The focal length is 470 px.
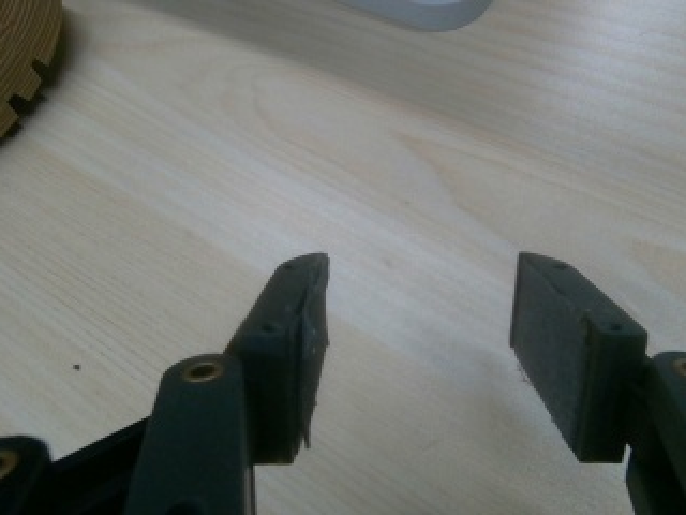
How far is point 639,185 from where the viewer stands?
149 millimetres

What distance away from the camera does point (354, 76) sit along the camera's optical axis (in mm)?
190

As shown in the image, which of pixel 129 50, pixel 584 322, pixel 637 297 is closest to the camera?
pixel 584 322

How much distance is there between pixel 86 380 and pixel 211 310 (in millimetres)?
45

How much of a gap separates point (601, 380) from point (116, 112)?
0.21 meters

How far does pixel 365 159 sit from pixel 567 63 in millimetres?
87

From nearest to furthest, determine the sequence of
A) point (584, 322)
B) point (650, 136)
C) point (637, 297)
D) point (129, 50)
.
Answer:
point (584, 322) → point (637, 297) → point (650, 136) → point (129, 50)

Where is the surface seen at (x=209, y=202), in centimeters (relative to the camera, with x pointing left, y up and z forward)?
(4.9, 2.0, 17.7)

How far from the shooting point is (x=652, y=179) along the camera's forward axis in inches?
5.86

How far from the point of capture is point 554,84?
171mm

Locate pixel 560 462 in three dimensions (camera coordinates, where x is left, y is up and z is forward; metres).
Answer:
(-0.059, -0.056, 0.122)

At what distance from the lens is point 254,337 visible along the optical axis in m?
0.07

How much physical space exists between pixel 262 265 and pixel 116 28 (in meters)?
0.15

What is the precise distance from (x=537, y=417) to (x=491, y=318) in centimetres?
3.1

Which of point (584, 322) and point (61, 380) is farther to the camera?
point (61, 380)

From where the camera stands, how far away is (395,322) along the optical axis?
0.15 m

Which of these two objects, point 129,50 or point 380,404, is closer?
point 380,404

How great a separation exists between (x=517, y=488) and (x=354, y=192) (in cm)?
10.6

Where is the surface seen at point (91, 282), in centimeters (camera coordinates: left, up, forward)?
(8.9, -0.9, 17.2)

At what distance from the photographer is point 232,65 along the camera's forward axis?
0.20m

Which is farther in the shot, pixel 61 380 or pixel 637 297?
pixel 61 380

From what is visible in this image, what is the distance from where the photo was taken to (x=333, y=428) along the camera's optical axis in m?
0.14

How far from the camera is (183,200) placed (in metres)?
0.18
